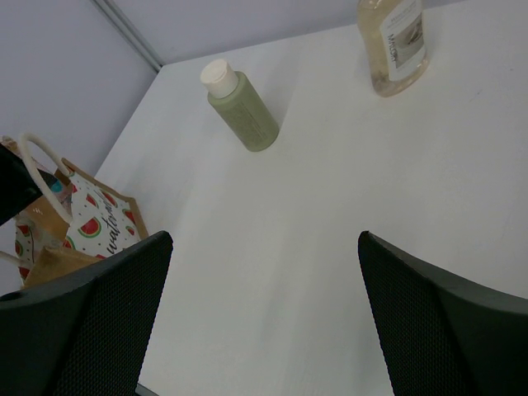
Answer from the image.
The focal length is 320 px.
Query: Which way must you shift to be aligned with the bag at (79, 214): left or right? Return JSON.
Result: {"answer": "left"}
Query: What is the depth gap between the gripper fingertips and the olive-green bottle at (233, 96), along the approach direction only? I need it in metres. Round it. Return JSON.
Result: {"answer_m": 0.33}
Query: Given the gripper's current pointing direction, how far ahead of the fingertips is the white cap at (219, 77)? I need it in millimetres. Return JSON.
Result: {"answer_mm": 334}
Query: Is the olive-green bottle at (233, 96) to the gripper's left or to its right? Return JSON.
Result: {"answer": "left"}
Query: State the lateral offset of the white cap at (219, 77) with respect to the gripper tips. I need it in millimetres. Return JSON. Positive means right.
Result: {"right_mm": -67}
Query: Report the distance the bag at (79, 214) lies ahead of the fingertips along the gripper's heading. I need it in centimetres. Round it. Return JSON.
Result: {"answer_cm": 18}
